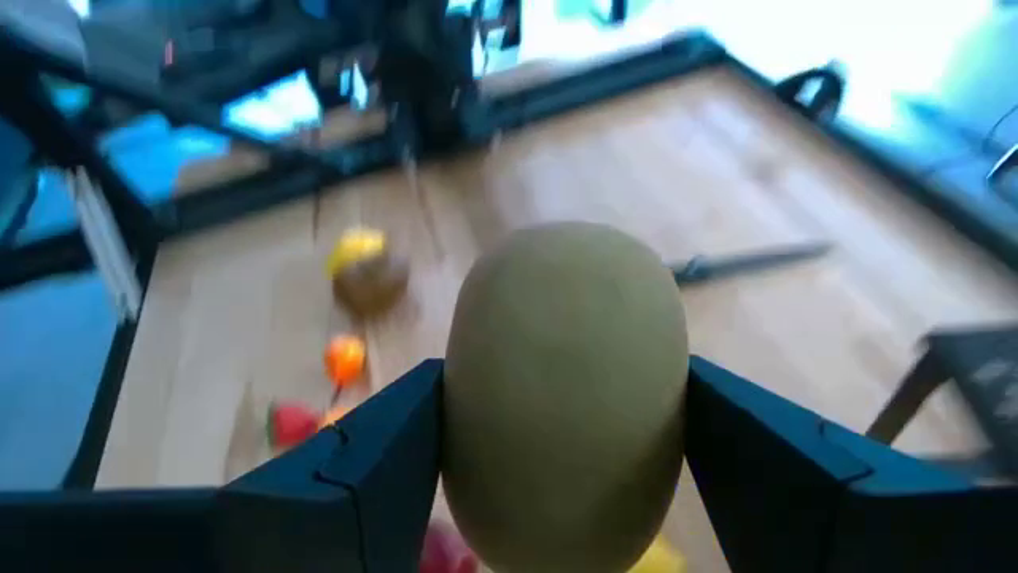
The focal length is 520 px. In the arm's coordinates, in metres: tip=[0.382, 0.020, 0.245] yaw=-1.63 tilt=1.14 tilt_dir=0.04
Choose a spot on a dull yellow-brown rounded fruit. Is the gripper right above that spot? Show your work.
Dull yellow-brown rounded fruit: pixel (567, 357)
Where the gripper would land: (569, 374)
Offset right in the picture ≈ 0.002 m
Offset up in the picture ≈ -0.012 m, after correcting for the viewing angle (in raw pixels, the point is above the landing spot)
Picture right, in the arm's axes = (cos(yaw), sin(yaw)) = (cos(-1.63), sin(-1.63)) = (-0.059, -0.998)
Picture up, in the arm's axes = (-sin(yaw), cos(yaw)) = (0.998, -0.059)
Move = offset right * picture right + offset up * picture up = 0.002 * (-0.059, -0.998) + (-0.012) * (0.998, -0.059) = (-0.012, -0.001) m
Target = tip + move = (0.382, 0.020) + (-0.012, -0.001) = (0.370, 0.019) m
Distance to move = sqrt((-0.012)^2 + (-0.001)^2) = 0.012 m
Lined up (within 0.02 m)? 0.012 < 0.02, so yes
